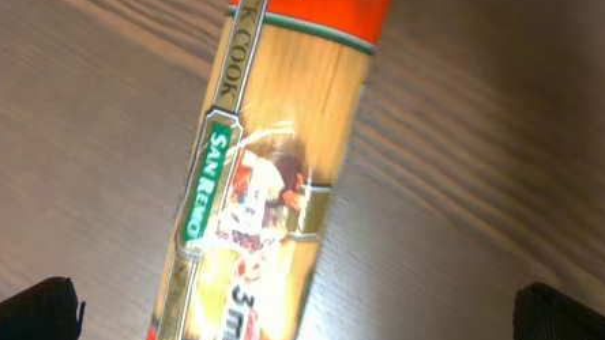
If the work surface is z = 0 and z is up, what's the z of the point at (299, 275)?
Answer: Its height is 2.5 centimeters.
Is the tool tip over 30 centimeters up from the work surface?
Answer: No.
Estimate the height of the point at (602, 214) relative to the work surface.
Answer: Its height is 0.0 centimeters.
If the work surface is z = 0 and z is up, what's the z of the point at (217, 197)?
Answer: It's 3.4 centimeters up.
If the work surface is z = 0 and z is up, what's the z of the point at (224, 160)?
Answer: It's 3.4 centimeters up.
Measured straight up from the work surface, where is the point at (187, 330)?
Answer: Its height is 3.3 centimeters.
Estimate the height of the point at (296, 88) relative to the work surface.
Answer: Its height is 3.5 centimeters.
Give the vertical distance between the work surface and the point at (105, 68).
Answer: It's 0.0 centimeters up.
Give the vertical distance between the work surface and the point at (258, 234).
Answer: Its height is 3.4 centimeters.
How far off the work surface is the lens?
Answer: The camera is at 25.7 centimeters.
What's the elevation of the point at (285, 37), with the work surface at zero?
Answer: Its height is 3.6 centimeters.
